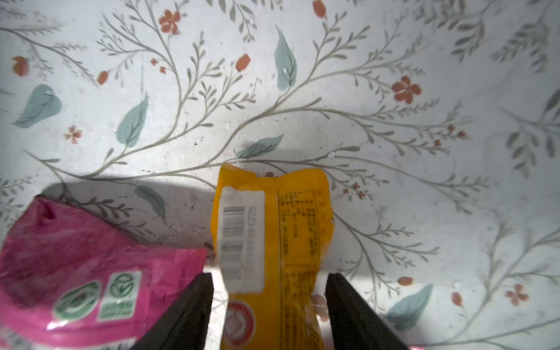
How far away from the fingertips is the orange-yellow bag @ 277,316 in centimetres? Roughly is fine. 2 centimetres
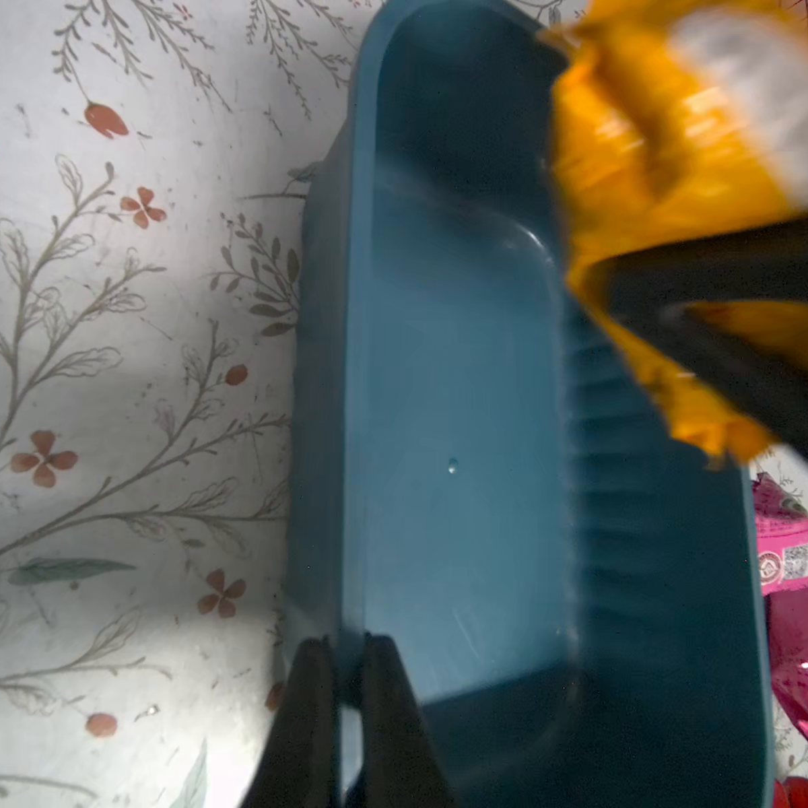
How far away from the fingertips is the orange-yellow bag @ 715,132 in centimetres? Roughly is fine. 12 centimetres
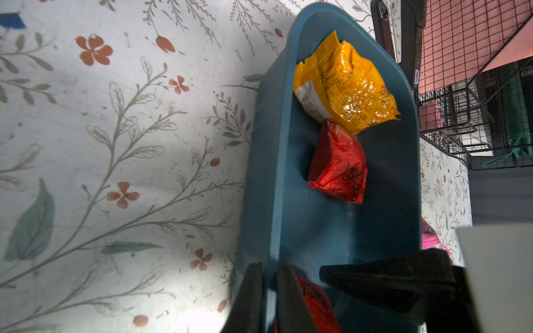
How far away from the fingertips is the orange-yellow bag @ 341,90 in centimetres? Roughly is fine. 14 centimetres
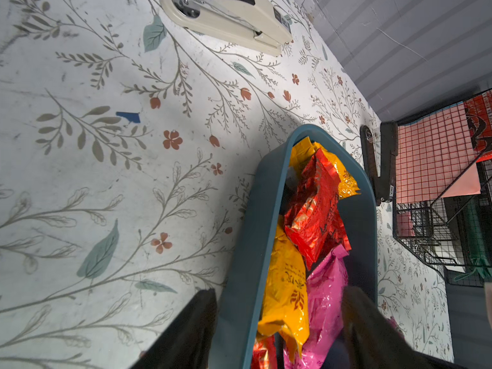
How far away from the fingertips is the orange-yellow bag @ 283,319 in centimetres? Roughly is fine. 7 centimetres
